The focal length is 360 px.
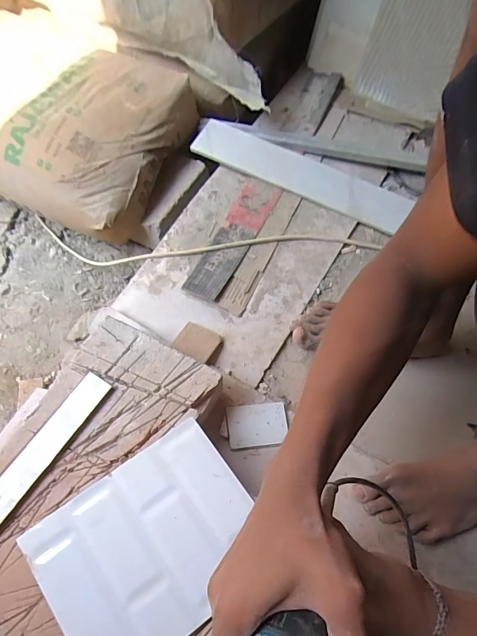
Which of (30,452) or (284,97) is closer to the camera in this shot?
(30,452)

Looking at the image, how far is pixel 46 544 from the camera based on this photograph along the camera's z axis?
35.6 centimetres

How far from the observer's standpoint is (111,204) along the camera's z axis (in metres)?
0.716

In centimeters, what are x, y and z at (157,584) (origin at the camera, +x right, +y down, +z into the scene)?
(-9.1, 29.6, 34.2)

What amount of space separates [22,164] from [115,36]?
1.129 ft

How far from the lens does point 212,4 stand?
0.700 m

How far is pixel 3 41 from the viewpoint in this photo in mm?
958

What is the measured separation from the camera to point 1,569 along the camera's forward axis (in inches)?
13.69

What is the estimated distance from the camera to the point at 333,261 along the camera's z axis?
26.96 inches

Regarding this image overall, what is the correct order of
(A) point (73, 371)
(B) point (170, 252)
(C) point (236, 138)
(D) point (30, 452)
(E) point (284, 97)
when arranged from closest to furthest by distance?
1. (D) point (30, 452)
2. (A) point (73, 371)
3. (B) point (170, 252)
4. (C) point (236, 138)
5. (E) point (284, 97)

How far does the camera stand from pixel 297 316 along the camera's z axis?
24.65 inches

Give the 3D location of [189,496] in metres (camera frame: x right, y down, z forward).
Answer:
(-0.058, 0.215, 0.389)

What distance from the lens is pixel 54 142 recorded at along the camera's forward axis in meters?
0.719

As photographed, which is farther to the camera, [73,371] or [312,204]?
[312,204]

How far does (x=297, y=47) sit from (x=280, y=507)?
1087 mm

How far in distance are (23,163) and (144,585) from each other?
29.56 inches

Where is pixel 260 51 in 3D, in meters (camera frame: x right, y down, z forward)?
(0.039, -0.529, 0.893)

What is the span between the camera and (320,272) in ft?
2.199

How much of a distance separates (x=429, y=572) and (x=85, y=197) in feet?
2.669

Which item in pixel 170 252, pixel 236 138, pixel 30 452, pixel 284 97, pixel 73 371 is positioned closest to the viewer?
pixel 30 452

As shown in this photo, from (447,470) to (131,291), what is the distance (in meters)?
0.554

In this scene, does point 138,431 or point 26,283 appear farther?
point 26,283

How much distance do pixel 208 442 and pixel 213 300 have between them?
271 millimetres
